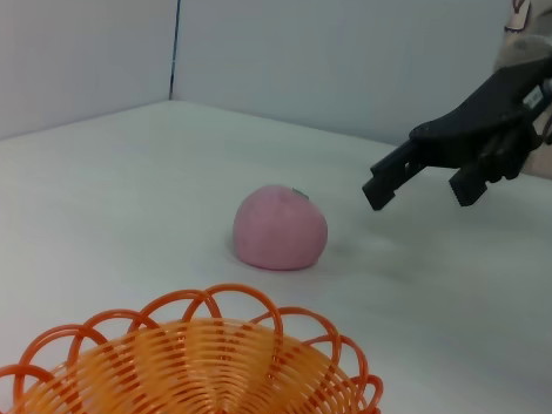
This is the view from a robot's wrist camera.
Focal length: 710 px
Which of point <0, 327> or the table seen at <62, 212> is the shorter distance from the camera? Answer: Point <0, 327> is closer to the camera.
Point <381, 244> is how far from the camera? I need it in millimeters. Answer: 512 millimeters from the camera.
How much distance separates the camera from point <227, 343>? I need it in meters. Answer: It's about 0.312 meters away.
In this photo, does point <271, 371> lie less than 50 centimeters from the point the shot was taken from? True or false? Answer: True.
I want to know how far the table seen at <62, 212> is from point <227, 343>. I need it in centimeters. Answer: I'd say 22.1 centimeters.
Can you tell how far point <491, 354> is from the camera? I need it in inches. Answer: Looks like 15.1 inches.
